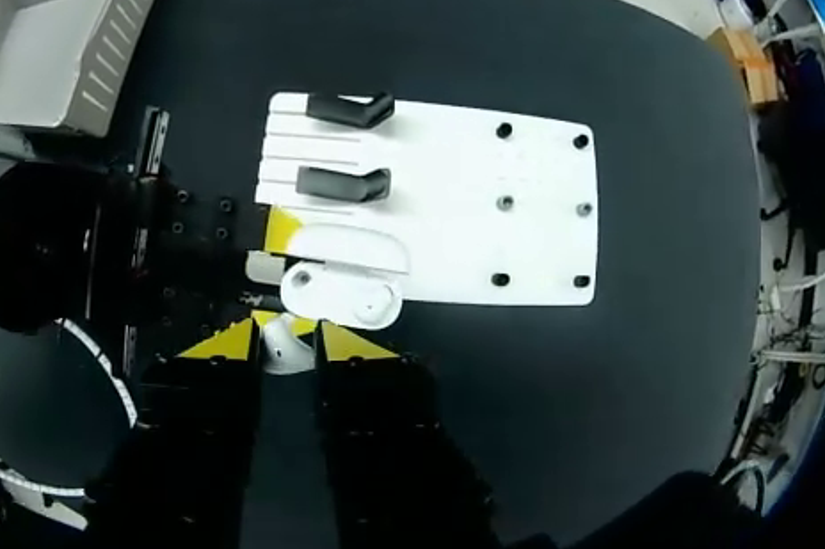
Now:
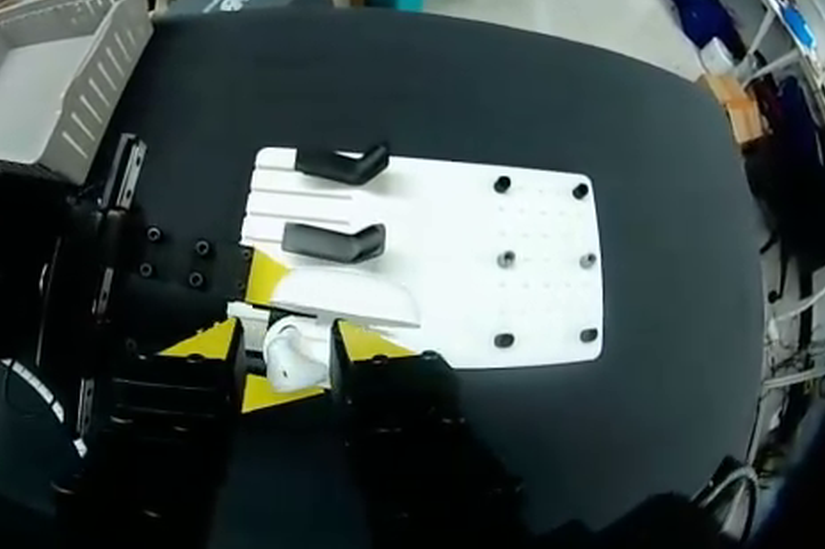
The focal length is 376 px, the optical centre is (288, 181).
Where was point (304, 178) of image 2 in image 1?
[316, 122]
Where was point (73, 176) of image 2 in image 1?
[95, 130]
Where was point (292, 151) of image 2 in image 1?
[304, 96]
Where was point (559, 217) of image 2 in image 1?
[558, 165]
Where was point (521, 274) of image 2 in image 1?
[519, 218]
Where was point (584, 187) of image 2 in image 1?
[584, 137]
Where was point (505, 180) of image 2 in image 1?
[507, 126]
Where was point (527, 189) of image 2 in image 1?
[528, 136]
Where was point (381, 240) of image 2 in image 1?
[386, 184]
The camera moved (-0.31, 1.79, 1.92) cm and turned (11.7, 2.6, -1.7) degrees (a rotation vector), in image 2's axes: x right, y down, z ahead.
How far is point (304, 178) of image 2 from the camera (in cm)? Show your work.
Match in image 1: (316, 122)
Lens distortion: small
Without the rotation = (316, 122) rotated by (-11.7, -2.6, 1.7) degrees = (299, 200)
Shift in y = 200 - 178 = 22 px
Pixels from centre = 200 - 181 = 19 px
Depth = (focal length · move down - pixels from centre · move ahead) / shift = (376 · 1.79 - 19 · 1.92) / 22 = (673.04 - 36.48) / 22 = 636.56 / 22 = 28.9 cm
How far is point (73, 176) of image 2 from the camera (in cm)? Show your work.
Match in image 1: (95, 130)
Lens distortion: too large to triangulate
Estimated depth ≈ 31.6 cm
